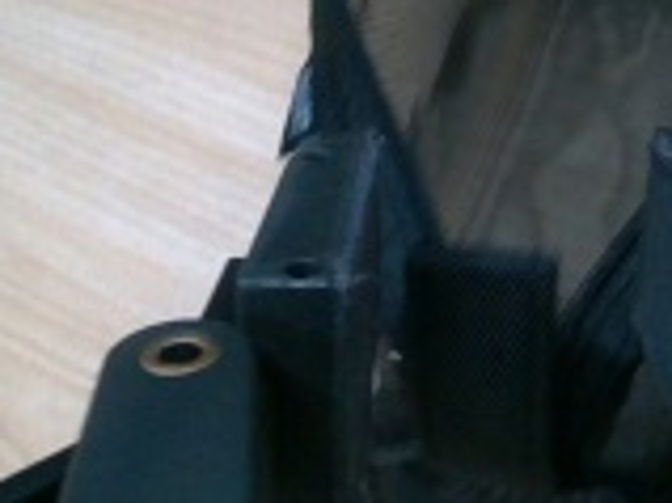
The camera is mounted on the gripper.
### Of the two, the spot at pixel x=179, y=230 and the spot at pixel x=150, y=429, which is closest to the camera?
the spot at pixel x=150, y=429

### does the spot at pixel x=310, y=310 sit further than 0.2 m away from the lens
no

### Which is closest to the camera between the spot at pixel x=530, y=48 and the spot at pixel x=492, y=293?
the spot at pixel x=492, y=293

### Please report the distance between the lens and the spot at pixel x=319, y=205. In m, please.
0.085 m

### How much distance separates the camera from the spot at pixel x=631, y=112 (m)?
0.243 m

### what is distance between the spot at pixel x=150, y=429 and the spot at pixel x=492, y=293
In m, please.
0.046 m

### Checking: how far is the spot at pixel x=631, y=112 from the spot at pixel x=310, y=310 (m)?
0.194 m

